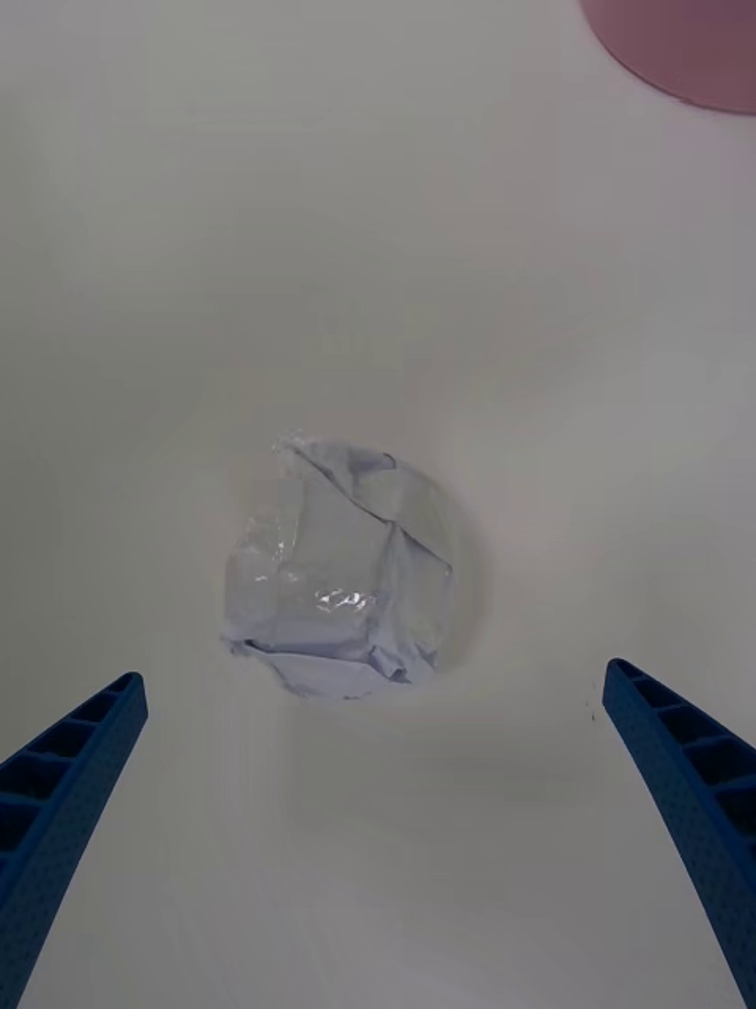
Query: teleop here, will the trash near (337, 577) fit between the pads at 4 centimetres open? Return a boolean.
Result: False
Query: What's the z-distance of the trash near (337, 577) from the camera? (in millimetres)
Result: 161 millimetres.
